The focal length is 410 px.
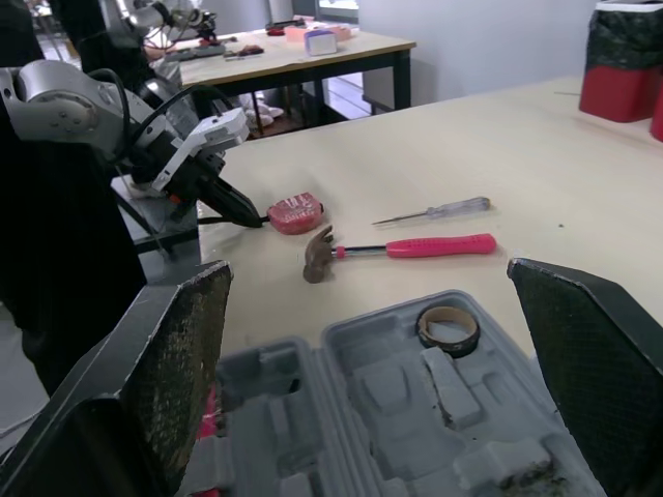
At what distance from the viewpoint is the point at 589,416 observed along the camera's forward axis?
7.2cm

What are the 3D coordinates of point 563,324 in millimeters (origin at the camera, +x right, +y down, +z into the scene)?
(45, 15, 80)

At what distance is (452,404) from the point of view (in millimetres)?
242

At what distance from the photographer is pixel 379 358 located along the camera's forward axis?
0.923 feet

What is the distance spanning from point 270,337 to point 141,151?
23.6 cm

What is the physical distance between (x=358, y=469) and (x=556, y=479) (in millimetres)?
100

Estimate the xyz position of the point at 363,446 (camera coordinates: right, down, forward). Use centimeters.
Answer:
(1.6, 10.7, 22.0)

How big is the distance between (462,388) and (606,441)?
193mm

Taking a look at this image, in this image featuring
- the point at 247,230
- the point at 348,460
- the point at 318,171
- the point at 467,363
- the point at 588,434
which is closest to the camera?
the point at 588,434

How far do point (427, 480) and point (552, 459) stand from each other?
6.7cm

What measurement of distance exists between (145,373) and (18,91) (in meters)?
0.395

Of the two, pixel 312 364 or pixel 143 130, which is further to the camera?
pixel 143 130

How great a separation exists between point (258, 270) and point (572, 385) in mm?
350

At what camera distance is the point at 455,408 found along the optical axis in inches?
9.43

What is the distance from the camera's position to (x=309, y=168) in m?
0.587

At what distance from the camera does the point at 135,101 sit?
1.327ft

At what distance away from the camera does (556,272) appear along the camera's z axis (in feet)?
0.275

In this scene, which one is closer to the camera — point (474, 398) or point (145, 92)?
point (474, 398)

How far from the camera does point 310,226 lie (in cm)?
45.0

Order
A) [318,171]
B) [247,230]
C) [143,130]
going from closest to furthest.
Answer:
[143,130], [247,230], [318,171]

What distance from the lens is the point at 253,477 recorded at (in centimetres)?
22.3

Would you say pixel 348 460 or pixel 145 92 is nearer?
pixel 348 460

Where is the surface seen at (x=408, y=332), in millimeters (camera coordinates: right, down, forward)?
(55, 61, 298)
